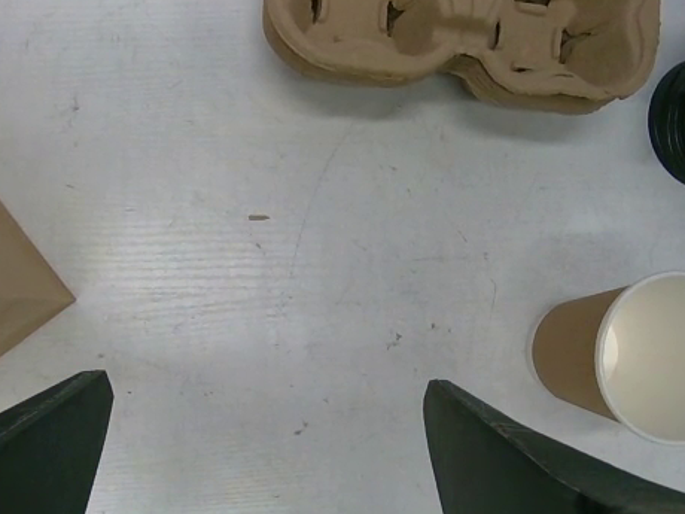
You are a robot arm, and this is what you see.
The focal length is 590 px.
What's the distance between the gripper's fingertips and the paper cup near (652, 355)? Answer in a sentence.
The paper cup near (652, 355) lies roughly 0.333 m from the fingertips.

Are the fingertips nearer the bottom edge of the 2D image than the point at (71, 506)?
No.

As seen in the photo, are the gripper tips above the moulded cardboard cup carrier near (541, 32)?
No.

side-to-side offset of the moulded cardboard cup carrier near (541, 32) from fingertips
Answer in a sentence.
With respect to the gripper tips, the lateral displacement of the moulded cardboard cup carrier near (541, 32) is 0.157 m to the right.

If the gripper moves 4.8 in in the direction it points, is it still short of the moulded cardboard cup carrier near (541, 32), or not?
yes

